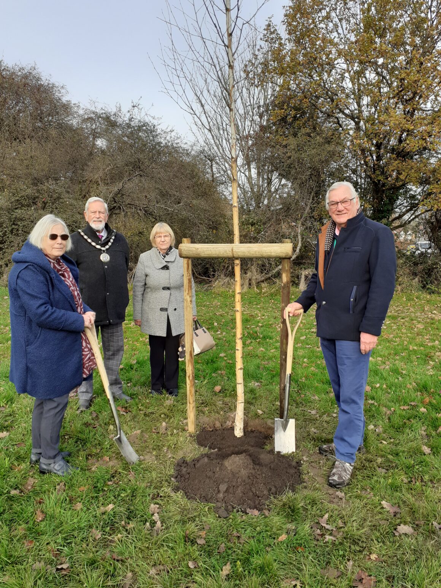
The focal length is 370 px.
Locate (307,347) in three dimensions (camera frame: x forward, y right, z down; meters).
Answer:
(7.11, 1.66, 1.03)

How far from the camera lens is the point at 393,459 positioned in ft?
11.5

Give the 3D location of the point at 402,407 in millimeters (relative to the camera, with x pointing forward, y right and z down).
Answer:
(4535, 2219, 1382)

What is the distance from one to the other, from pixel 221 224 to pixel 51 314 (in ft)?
38.3

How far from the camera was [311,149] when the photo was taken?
13.4 metres

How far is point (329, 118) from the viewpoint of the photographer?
14.0m

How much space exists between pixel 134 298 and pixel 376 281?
287 centimetres

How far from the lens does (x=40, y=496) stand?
304 cm

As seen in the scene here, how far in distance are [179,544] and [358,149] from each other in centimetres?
1321

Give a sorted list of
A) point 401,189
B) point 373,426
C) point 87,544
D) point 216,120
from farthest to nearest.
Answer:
point 401,189
point 216,120
point 373,426
point 87,544

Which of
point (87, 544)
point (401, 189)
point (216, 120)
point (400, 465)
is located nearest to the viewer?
point (87, 544)

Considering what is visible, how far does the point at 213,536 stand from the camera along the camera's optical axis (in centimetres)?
267

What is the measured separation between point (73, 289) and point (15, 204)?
1354 cm

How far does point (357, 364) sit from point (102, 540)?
7.68 feet

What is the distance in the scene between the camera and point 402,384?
5188 millimetres

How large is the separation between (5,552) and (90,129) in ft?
56.1

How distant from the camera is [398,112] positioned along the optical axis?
1178 centimetres

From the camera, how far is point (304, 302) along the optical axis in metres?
3.60

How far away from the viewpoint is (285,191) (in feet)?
45.9

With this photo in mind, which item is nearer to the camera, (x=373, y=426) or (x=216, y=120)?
(x=373, y=426)

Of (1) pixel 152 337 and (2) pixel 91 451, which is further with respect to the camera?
(1) pixel 152 337

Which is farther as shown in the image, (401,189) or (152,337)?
(401,189)

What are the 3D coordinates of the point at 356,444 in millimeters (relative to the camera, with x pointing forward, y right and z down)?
(3217, 1176, 1306)
